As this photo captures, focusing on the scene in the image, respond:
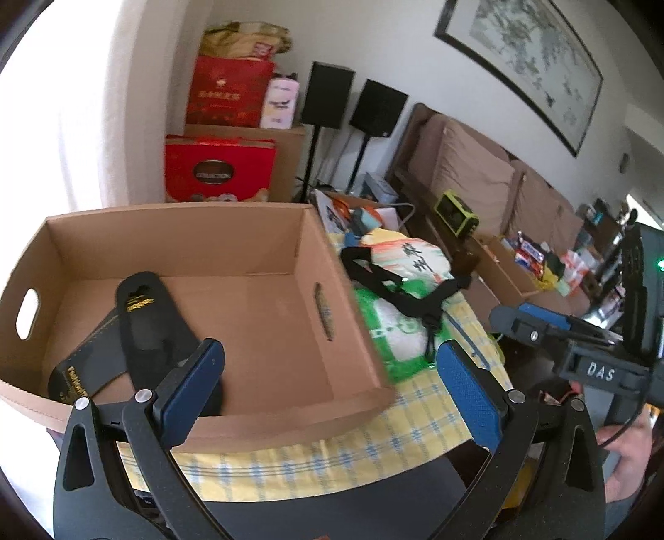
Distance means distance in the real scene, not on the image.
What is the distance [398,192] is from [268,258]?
904mm

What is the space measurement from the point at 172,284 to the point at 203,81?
1.880 feet

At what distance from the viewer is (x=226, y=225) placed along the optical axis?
11.13 inches

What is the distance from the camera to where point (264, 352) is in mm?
269

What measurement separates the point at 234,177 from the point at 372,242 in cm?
42.7

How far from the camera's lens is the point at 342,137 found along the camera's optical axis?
1.059 metres

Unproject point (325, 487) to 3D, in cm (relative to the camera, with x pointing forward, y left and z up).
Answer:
(17.3, 0.4, -20.4)

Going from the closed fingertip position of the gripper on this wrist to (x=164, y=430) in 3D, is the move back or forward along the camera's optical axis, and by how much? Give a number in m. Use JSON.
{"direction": "back", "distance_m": 0.077}

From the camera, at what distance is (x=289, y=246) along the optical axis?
1.086 feet

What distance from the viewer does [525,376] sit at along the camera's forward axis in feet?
3.598

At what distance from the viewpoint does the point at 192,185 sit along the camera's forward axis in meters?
0.598

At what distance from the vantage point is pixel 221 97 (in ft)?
1.784

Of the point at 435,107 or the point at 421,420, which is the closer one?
the point at 421,420

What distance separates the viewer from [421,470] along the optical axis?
202 mm

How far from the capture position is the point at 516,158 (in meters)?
1.172

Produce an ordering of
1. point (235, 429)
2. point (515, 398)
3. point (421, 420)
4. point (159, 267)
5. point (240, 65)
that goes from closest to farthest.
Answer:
point (515, 398), point (235, 429), point (421, 420), point (159, 267), point (240, 65)

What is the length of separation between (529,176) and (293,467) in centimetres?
170.5

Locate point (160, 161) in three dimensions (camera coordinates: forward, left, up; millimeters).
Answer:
(436, 367, 230)

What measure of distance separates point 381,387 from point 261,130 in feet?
2.323

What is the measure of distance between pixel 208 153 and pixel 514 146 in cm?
168.1

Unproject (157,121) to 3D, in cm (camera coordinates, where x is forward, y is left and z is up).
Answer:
(36.2, 34.3, 29.1)

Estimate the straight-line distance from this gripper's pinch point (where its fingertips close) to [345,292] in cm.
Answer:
8.7

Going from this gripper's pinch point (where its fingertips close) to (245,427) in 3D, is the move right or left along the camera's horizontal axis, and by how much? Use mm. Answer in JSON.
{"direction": "left", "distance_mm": 47}

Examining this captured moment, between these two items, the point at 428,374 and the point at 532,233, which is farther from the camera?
the point at 532,233

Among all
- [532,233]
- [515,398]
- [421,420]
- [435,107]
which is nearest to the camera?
[515,398]

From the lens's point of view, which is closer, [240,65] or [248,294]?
[248,294]

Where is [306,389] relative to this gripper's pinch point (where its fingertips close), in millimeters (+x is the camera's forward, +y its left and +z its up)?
(119, 24, -94)
